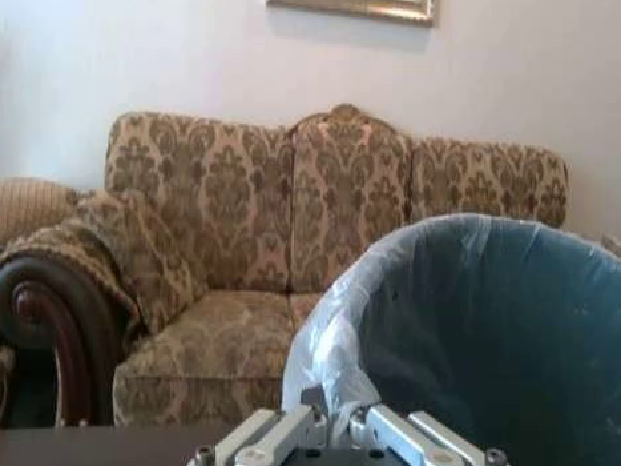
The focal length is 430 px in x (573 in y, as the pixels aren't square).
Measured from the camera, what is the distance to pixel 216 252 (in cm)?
176.8

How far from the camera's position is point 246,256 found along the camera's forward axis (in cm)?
178.8

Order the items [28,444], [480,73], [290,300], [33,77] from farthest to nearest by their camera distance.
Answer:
[480,73], [33,77], [290,300], [28,444]

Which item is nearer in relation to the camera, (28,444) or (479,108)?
(28,444)

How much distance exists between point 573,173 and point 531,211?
2.535 ft

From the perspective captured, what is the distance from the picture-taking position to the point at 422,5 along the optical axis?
2.147 m

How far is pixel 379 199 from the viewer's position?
1.900 meters

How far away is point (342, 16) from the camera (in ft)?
6.950

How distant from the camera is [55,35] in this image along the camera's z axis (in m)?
1.939

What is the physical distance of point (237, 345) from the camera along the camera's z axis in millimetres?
1298

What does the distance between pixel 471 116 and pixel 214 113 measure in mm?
1296

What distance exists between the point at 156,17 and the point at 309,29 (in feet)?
2.303

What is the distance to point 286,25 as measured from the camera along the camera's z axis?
2080 millimetres

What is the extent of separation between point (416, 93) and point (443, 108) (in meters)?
0.153

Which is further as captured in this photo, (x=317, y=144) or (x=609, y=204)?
(x=609, y=204)

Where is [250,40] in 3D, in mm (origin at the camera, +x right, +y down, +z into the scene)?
(-281, -678, 2062)

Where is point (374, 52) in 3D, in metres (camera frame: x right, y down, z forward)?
(0.314, -0.664, 2.149)
